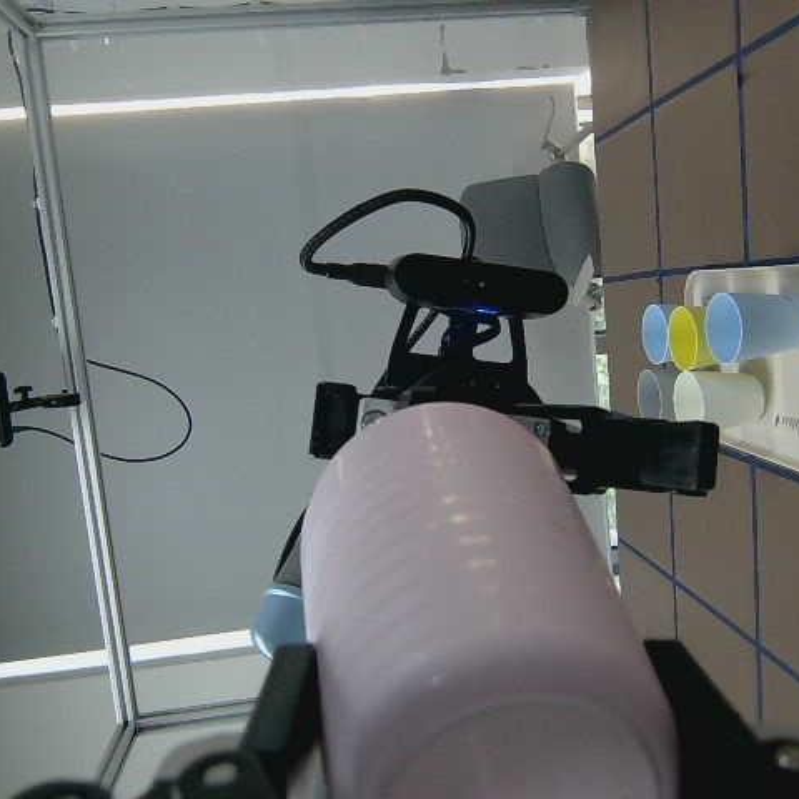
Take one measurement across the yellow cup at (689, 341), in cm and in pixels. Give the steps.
Actual size ≈ 7.3 cm
Edges: (682, 307), (696, 367)
Apparent size = sqrt((696 - 682)^2 + (367 - 307)^2) = 62 px
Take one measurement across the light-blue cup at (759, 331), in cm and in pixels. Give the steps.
Actual size ≈ 6.3 cm
Edges: (759, 295), (759, 357)
Apparent size = 357 - 295 = 62 px
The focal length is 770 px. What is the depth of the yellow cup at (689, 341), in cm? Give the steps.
Depth = focal length * actual size / apparent size = 770 * 7.3 / 62 = 90.7 cm
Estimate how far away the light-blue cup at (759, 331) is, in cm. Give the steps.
Depth = focal length * actual size / apparent size = 770 * 6.3 / 62 = 78.2 cm
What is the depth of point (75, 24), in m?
1.248
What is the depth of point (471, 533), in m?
0.132
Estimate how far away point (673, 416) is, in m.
1.012
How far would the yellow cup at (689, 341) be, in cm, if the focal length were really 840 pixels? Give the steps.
Depth = focal length * actual size / apparent size = 840 * 7.3 / 62 = 98.9 cm
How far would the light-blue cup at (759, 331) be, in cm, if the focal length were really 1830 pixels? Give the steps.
Depth = focal length * actual size / apparent size = 1830 * 6.3 / 62 = 186.0 cm
